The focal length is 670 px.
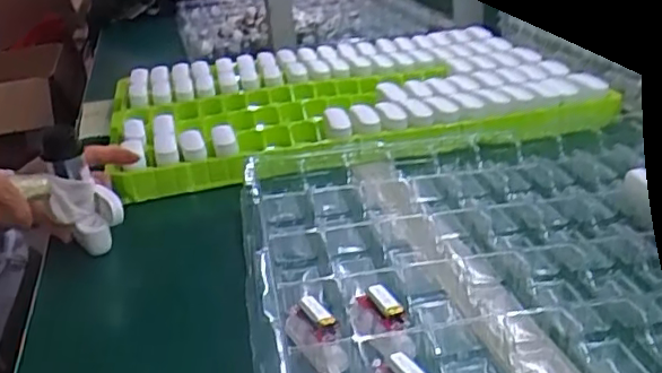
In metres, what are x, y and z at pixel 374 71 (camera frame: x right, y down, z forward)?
(0.054, -0.144, 0.840)

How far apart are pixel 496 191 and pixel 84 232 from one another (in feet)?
1.17

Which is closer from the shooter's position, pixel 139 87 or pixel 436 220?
pixel 436 220

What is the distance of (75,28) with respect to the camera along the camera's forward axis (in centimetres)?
243.8

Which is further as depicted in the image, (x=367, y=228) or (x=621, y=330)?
(x=367, y=228)

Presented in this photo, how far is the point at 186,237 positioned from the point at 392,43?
413 mm

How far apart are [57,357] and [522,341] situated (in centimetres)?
41.5

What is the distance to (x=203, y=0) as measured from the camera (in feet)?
4.17

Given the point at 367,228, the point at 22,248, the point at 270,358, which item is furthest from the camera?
the point at 22,248

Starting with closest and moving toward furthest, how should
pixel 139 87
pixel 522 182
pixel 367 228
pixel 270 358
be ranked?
1. pixel 270 358
2. pixel 367 228
3. pixel 522 182
4. pixel 139 87

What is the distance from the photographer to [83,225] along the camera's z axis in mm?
558

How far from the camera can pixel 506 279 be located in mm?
475

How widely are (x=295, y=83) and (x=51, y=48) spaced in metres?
1.60

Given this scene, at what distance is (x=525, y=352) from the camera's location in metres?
0.41

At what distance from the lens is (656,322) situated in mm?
427

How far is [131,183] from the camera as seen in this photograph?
650 mm

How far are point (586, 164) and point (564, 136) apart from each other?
0.08m

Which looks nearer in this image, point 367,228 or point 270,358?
point 270,358

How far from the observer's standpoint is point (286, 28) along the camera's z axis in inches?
41.20

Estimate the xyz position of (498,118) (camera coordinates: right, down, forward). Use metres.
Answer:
(0.170, -0.069, 0.681)

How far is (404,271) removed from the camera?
1.534 feet

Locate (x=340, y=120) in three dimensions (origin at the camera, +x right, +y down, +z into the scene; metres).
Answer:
(0.010, -0.068, 0.690)

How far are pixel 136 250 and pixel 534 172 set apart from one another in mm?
376
